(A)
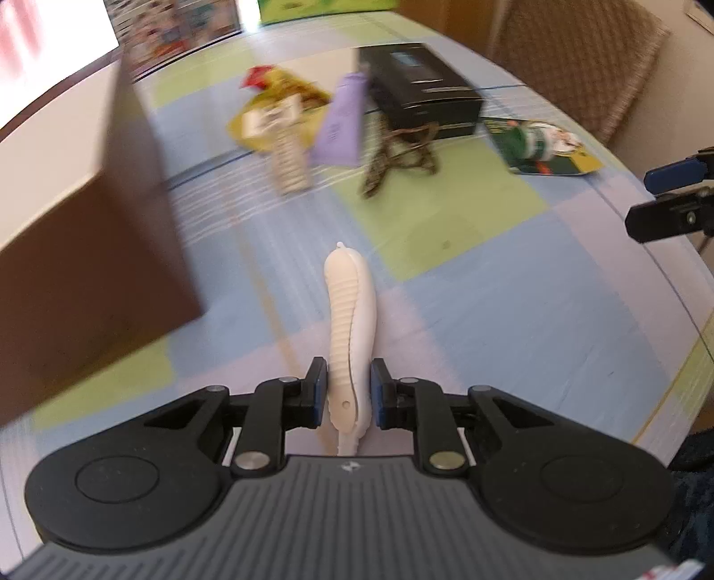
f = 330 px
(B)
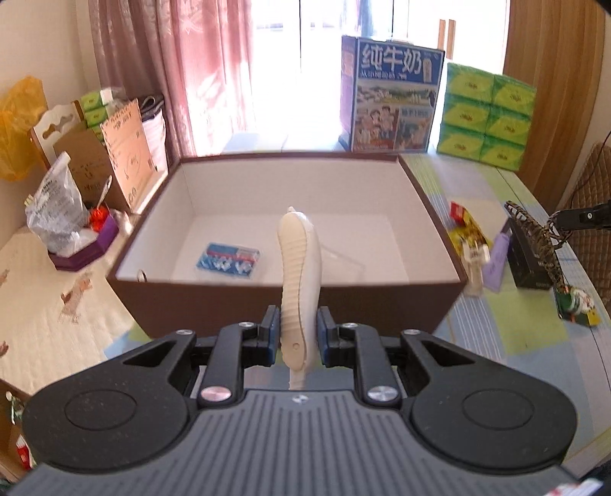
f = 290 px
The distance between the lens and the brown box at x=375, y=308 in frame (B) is 24.5 centimetres.
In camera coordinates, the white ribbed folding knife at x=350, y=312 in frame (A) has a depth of 16.3 centimetres.
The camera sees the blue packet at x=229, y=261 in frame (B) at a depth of 36.0 centimetres.
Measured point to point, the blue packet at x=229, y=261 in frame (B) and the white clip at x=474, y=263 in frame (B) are 33.3 centimetres apart.
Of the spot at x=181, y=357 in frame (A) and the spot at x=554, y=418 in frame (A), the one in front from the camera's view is the spot at x=554, y=418 in frame (A).
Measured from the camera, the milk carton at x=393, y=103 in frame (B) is 57.1 centimetres away.
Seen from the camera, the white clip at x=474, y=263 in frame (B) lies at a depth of 34.3 centimetres.
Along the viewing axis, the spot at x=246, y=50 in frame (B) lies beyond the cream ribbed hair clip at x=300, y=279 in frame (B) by 108.2 centimetres.
